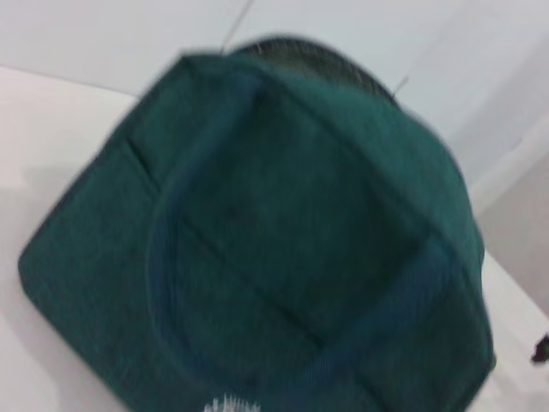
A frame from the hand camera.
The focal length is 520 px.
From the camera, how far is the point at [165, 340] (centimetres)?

Roughly 25.9 cm.

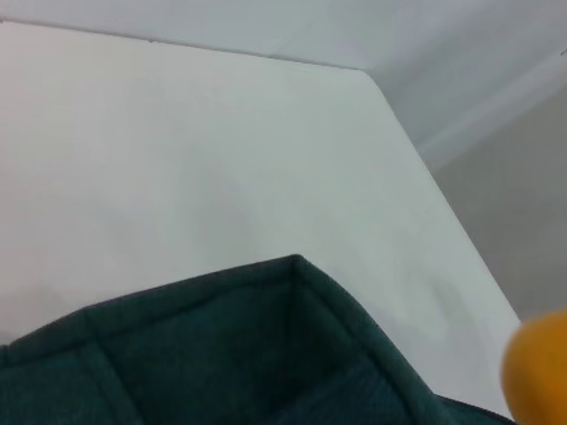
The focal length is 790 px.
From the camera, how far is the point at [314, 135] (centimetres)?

Roughly 71.8 cm.

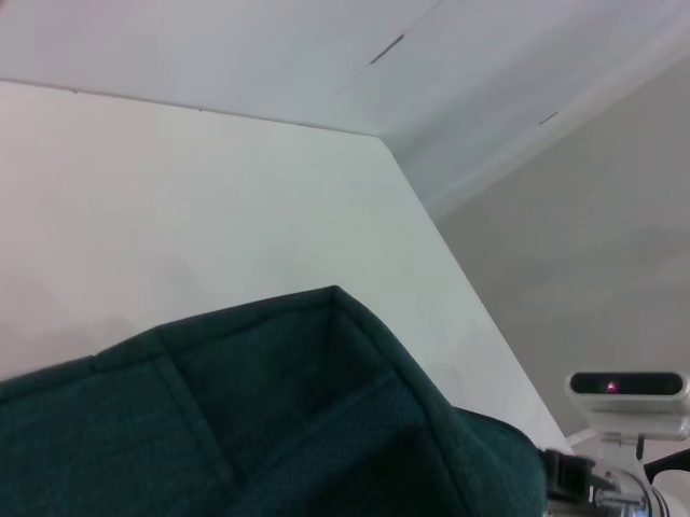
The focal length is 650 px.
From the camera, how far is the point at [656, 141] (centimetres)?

Roughly 135.4 cm.

